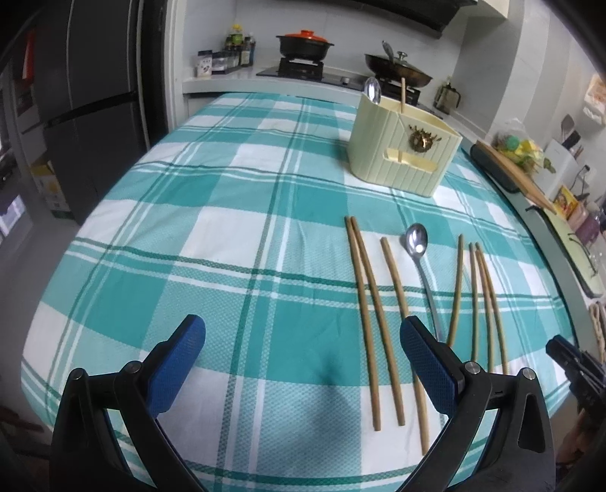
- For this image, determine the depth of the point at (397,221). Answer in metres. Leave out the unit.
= 0.293
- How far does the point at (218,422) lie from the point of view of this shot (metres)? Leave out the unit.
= 0.122
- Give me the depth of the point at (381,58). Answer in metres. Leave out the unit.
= 0.658
